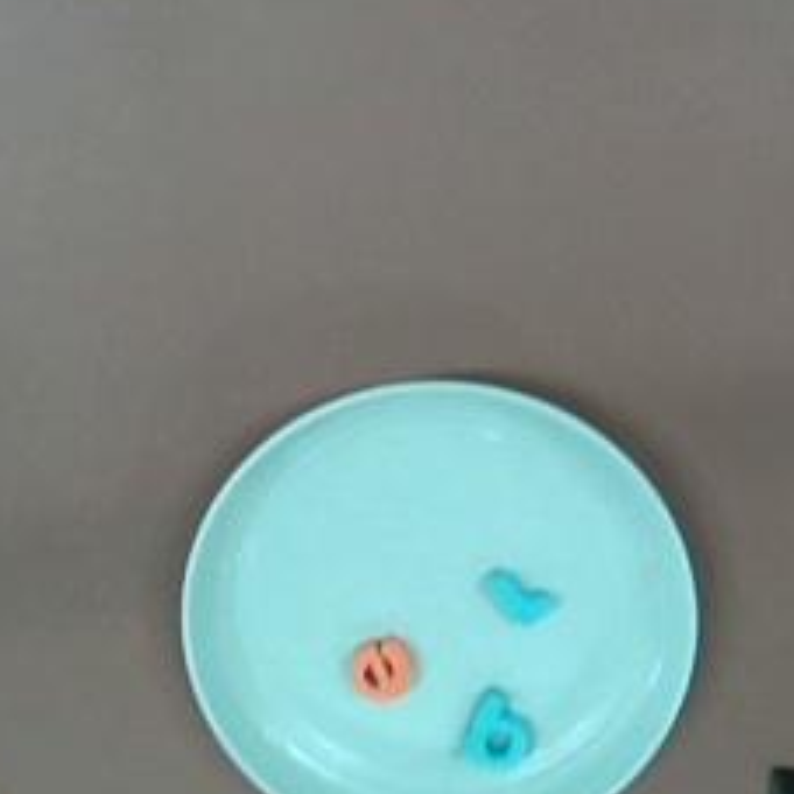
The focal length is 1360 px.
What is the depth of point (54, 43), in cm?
49.7
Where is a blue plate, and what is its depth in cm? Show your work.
Position in the image: (452, 519)
Endpoints: (183, 619), (694, 619)
Size in pixels = 694 - 183 = 511 px
Actual size: about 19.8 cm
Depth = focal length * actual size / size in pixels = 1360 * 19.8 / 511 = 52.7 cm
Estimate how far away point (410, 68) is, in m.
0.496
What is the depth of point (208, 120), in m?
0.502
